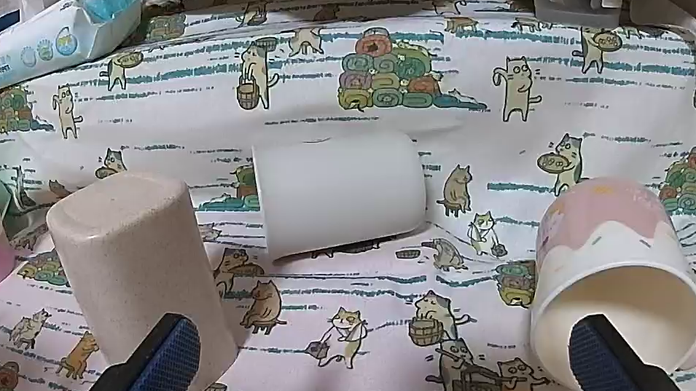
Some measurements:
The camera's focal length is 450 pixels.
- Does the white cup at pixel (x=339, y=191) measure narrower than 1.8 inches?
a: No b: Yes
- a
- On screen, must the white cup at pixel (x=339, y=191) move down or up to reach the pink-and-cream cup at pixel (x=610, y=256)?
a: up b: down
- b
- Across the image, toward the pink-and-cream cup at pixel (x=610, y=256), which way does the white cup at pixel (x=339, y=191) need to go? Left or right?
a: left b: right
- b
- In comparison to the white cup at pixel (x=339, y=191), how is the pink-and-cream cup at pixel (x=610, y=256) placed relative to the camera: closer or farther?
a: closer b: farther
- a
